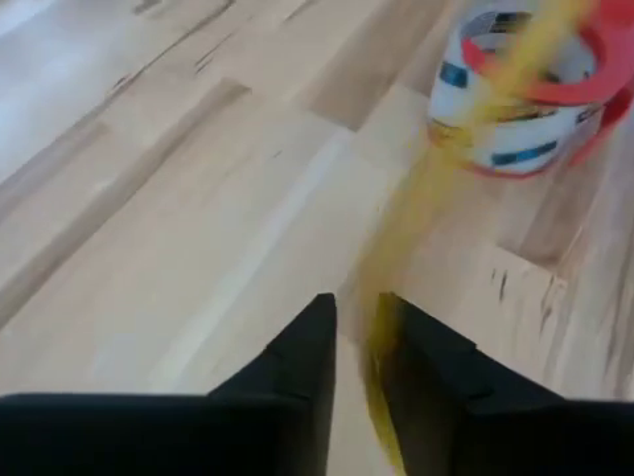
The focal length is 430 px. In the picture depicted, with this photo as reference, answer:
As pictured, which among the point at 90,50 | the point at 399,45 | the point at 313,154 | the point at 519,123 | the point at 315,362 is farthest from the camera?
the point at 399,45

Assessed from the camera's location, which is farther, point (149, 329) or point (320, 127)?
point (320, 127)

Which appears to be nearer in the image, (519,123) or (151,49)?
(519,123)

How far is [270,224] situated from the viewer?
0.689 ft

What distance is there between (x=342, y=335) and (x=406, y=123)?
0.446 ft

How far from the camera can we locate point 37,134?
223mm

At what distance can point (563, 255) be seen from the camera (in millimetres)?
218

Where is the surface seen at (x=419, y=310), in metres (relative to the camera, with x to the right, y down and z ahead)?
(0.022, 0.016, 0.094)

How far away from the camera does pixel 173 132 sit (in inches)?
9.18

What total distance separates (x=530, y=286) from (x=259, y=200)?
0.456 ft

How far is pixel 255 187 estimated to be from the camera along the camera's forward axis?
22.0cm

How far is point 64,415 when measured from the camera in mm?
34

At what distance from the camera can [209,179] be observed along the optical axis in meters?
0.220

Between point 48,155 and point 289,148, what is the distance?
0.125 metres

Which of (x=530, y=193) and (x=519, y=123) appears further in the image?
(x=530, y=193)

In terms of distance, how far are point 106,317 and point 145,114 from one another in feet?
0.391

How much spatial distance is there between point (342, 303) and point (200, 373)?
0.068 meters

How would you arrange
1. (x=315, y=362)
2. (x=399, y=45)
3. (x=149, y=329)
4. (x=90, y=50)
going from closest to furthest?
(x=315, y=362), (x=149, y=329), (x=90, y=50), (x=399, y=45)

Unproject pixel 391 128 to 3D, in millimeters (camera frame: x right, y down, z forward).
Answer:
(43, -63, 251)

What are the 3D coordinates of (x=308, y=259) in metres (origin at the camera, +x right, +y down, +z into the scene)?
(-0.004, 0.010, 0.202)

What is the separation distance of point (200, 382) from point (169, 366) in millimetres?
14

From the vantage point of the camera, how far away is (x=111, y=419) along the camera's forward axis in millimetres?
34

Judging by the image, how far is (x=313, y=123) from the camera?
0.247 metres
